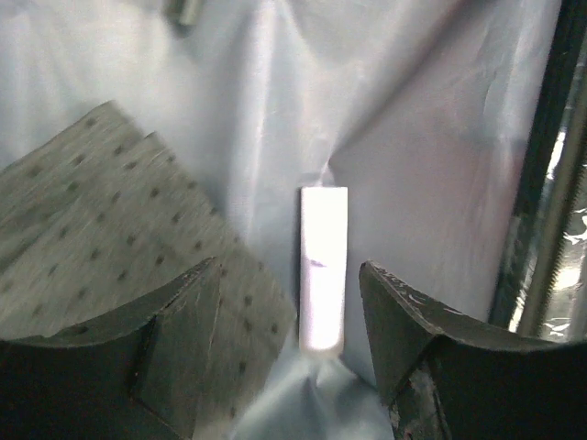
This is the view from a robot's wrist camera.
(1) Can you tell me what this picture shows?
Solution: A small white oblong object lies on a wrinkled, pale plastic-like sheet between two dark gripper fingers, with a grey-brown dotted cloth to the left.
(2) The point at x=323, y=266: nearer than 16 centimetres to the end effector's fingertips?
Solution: Yes.
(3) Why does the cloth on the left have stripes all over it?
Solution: The cloth actually has pale dots, not stripes.
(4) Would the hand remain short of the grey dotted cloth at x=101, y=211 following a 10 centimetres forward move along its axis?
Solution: No.
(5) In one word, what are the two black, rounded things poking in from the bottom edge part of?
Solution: Gripper
